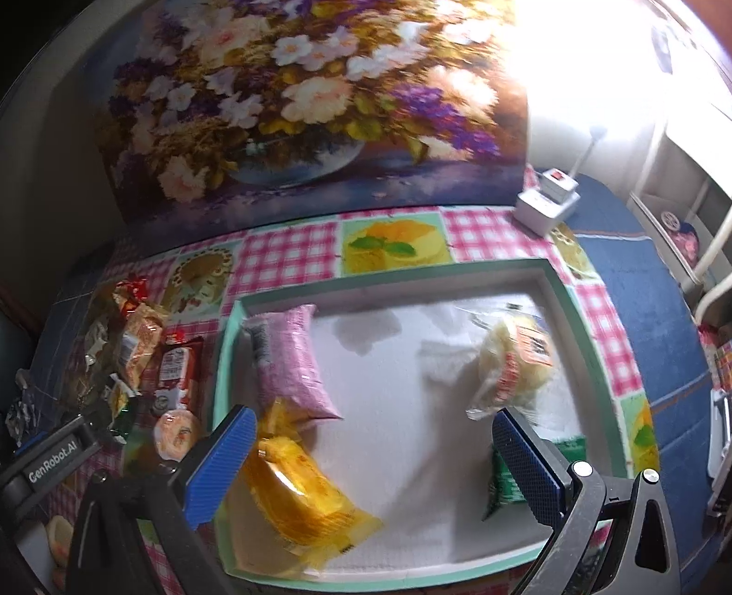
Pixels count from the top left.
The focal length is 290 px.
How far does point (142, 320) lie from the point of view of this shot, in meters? I'd estimate 0.241 m.
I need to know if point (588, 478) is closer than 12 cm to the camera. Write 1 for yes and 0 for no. 1
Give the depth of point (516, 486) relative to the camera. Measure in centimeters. I'd estimate 12.6 cm.
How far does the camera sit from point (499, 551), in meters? Point (499, 551) sits about 0.118 m away.
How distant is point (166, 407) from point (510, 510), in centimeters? 28.6 cm
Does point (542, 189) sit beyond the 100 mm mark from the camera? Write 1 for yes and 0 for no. 1
